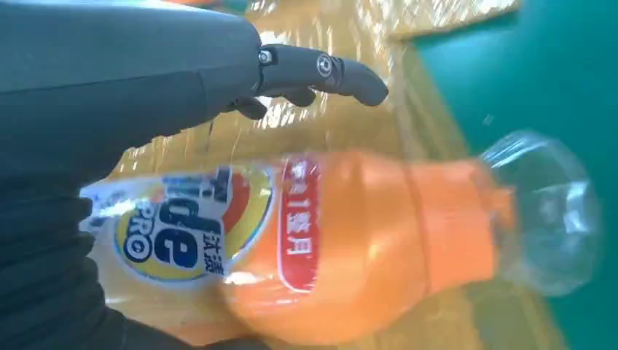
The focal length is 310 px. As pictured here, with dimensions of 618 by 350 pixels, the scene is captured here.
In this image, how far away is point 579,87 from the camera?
8.19 inches

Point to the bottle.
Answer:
(350, 248)

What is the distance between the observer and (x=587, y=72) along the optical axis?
21.2 cm

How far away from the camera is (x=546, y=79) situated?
0.218 meters

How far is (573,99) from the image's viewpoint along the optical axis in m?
0.204

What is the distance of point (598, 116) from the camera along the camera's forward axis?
0.194m

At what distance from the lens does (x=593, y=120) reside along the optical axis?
19.3 centimetres

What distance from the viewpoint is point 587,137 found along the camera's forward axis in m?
0.189
